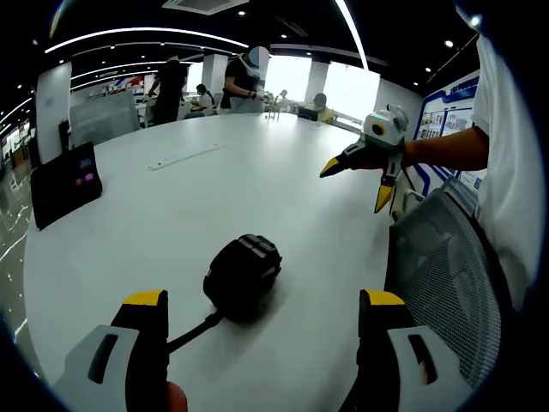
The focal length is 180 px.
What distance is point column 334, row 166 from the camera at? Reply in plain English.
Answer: The depth of point column 334, row 166 is 33.3 centimetres.
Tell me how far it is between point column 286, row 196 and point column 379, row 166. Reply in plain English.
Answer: A string stretched from point column 286, row 196 to point column 379, row 166 would measure 21.8 centimetres.
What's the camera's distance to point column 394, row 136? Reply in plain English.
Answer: The depth of point column 394, row 136 is 23.8 centimetres.
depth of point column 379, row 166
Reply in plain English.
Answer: The z-distance from the camera to point column 379, row 166 is 31.6 centimetres.
